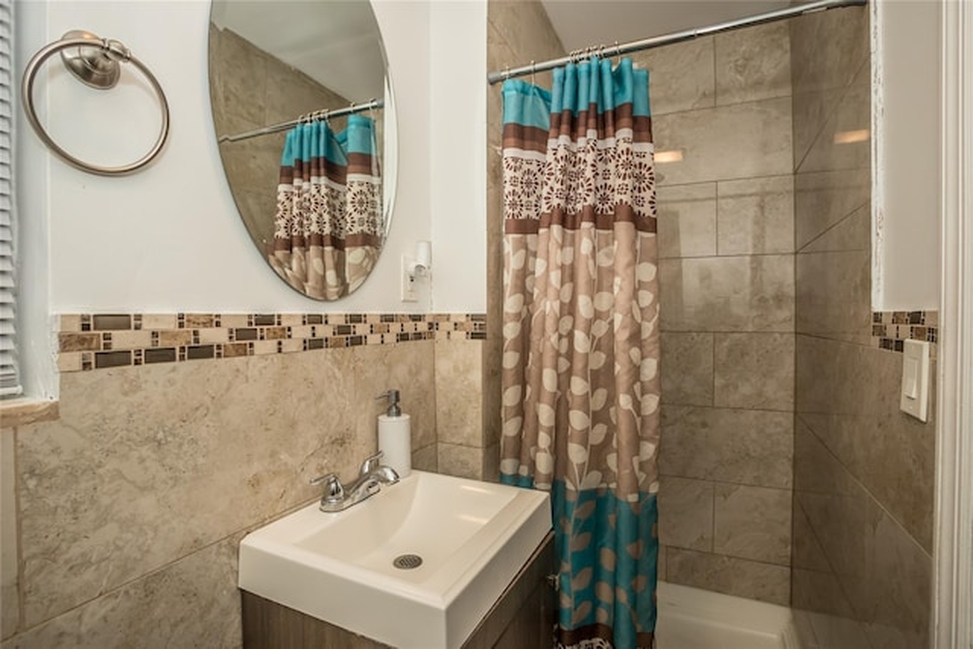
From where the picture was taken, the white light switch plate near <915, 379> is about 27.5 inches away.
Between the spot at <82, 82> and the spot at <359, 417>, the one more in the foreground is the spot at <82, 82>.
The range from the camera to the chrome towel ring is 24.9 inches.
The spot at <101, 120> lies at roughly 25.3 inches from the camera.
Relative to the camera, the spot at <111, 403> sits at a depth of 25.3 inches.
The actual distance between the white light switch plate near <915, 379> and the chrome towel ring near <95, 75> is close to 44.7 inches.
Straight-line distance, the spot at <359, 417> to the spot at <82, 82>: 26.7 inches.
